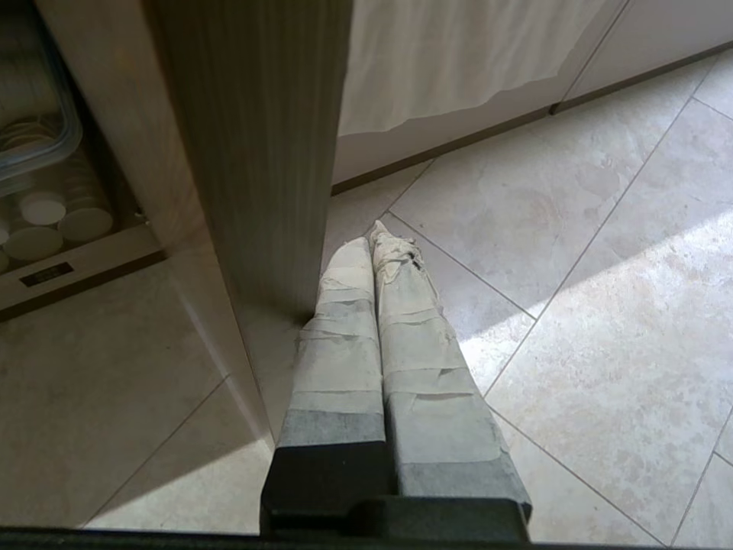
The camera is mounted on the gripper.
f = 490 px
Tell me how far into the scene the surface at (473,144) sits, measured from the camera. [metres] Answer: 1.073
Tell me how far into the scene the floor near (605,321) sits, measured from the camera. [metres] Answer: 0.922
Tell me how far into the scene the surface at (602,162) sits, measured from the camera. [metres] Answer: 1.095
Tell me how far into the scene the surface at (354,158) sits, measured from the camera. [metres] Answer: 0.862
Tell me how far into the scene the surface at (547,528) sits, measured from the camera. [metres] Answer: 0.745
